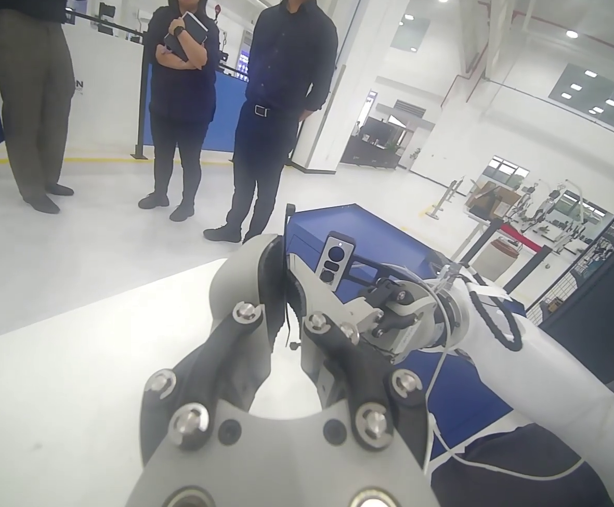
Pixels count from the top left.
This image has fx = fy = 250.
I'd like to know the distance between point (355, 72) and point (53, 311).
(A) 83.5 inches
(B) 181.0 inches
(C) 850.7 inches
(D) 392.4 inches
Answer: (B) 181.0 inches
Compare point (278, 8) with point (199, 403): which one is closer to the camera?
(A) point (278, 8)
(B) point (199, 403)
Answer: (B) point (199, 403)
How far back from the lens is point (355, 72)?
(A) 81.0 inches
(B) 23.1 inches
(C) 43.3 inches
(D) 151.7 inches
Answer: (D) 151.7 inches
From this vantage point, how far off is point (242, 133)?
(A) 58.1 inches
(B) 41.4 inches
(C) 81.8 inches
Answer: (A) 58.1 inches
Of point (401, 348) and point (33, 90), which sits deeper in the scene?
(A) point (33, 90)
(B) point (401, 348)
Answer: (A) point (33, 90)
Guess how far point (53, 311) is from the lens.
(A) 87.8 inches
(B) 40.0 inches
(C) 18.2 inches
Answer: (B) 40.0 inches
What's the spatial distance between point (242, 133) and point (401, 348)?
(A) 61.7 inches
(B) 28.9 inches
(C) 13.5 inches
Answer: (A) 61.7 inches
